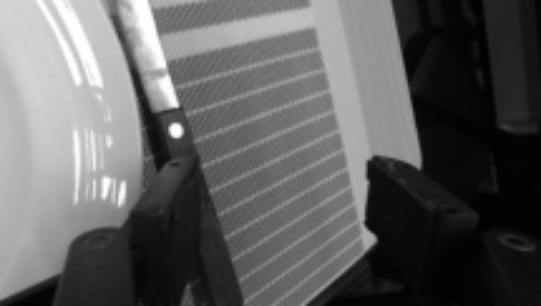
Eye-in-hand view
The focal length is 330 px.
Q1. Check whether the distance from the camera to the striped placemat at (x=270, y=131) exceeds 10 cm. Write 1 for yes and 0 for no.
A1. 1

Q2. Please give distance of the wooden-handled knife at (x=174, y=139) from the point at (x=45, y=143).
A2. Approximately 4.9 cm

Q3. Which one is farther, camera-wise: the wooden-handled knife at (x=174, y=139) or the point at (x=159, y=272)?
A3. The wooden-handled knife at (x=174, y=139)

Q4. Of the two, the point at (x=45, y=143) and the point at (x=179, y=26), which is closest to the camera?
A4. The point at (x=45, y=143)

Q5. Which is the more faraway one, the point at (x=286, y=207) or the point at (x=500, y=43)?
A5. The point at (x=500, y=43)

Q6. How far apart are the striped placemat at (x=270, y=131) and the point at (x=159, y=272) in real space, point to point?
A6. Approximately 11.5 cm

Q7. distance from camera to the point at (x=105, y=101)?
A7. Approximately 9.8 cm

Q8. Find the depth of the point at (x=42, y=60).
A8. Approximately 9.1 cm

